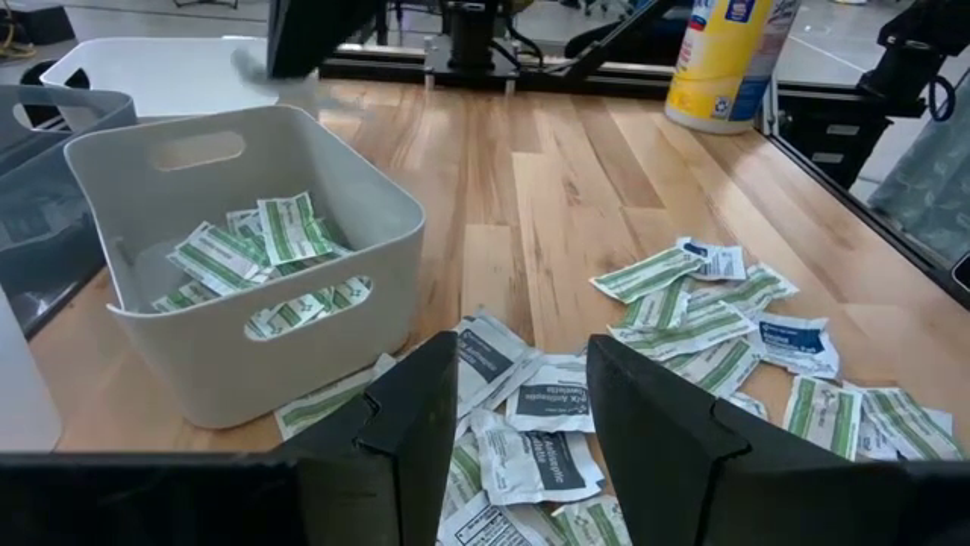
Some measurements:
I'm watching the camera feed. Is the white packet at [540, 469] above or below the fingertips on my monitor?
In the frame, the white packet at [540, 469] is below the fingertips.
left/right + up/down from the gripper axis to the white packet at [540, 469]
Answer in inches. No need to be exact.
It's 1 in to the right and 4 in down.
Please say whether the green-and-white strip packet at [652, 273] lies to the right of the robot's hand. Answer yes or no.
yes
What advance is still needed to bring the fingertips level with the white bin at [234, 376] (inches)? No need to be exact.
About 3 in.
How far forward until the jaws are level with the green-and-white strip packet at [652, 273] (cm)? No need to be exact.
Roughly 24 cm ahead of the tips.
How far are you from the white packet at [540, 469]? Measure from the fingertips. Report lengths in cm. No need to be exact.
About 14 cm straight-line.
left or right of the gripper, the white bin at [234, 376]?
I'd say left.
